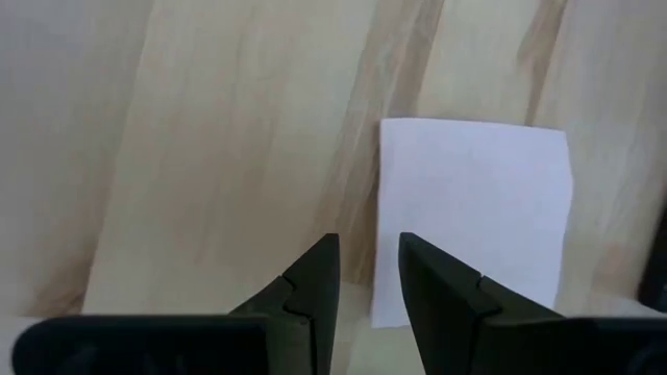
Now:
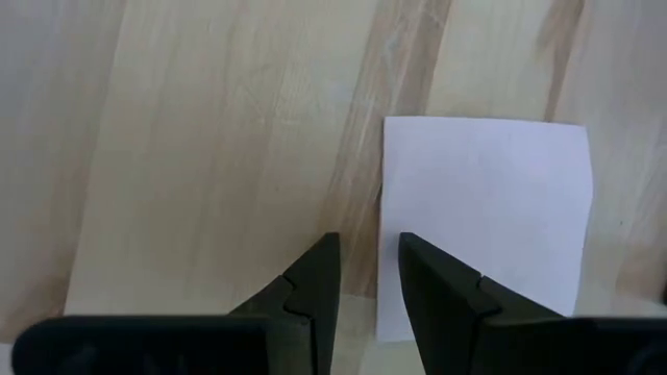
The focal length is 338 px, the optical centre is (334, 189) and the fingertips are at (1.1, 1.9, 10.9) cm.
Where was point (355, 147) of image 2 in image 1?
[351, 147]
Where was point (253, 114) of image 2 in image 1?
[259, 118]
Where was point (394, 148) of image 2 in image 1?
[390, 149]
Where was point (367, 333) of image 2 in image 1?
[360, 317]
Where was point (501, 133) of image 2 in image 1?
[489, 137]
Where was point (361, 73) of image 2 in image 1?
[356, 82]
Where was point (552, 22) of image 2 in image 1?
[533, 37]
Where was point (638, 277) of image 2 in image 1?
[614, 275]
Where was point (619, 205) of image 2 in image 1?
[596, 206]
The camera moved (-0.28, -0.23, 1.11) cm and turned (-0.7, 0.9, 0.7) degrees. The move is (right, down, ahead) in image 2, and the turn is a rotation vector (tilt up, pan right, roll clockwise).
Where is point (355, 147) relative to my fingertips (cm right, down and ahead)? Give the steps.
In image 1: (351, 147)
Lens distortion: small
Corrected for the turn = (351, 147) rotated by (0.7, -0.9, -0.7) degrees = (345, 143)
Parallax in x = 345 - 355 = -10 px
Pixels from centre = 345 - 334 = 11 px
Depth = (focal length × move right - pixels from centre × move ahead) / parallax = (338 × (-0.28) - 11 × 1.11) / (-10) = (-94.64 - 12.21) / (-10) = -106.85 / (-10) = 10.7 cm
Right of the camera = (x - centre x) × depth / focal length = (355 - 334) × 10.7 / 338 = 0.7 cm
Down from the camera = (y - centre y) × depth / focal length = (147 - 189) × 10.7 / 338 = -1.3 cm
From the fingertips = (right, down, depth) - fingertips = (0.7, -1.3, 10.7) - (1.1, 1.9, 10.9) = (-0.4, -3.2, -0.2) cm
Would the fingertips close on that exact spot? no
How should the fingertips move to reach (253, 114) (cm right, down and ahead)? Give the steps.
In image 1: (259, 118)
Lens distortion: small
Corrected for the turn = (259, 118) rotated by (0.7, -0.9, -0.7) degrees = (252, 114)
Parallax in x = 252 - 253 = -1 px, too small to triangulate
Estimated depth ≈ 9.8 cm
Right of the camera = (x - centre x) × depth / focal length = (253 - 334) × 9.8 / 338 = -2.3 cm
Down from the camera = (y - centre y) × depth / focal length = (114 - 189) × 9.8 / 338 = -2.2 cm
From the fingertips = (right, down, depth) - fingertips = (-2.3, -2.2, 9.8) - (1.1, 1.9, 10.9) = (-3.4, -4.1, -1.1) cm
Would the fingertips close on that exact spot? no
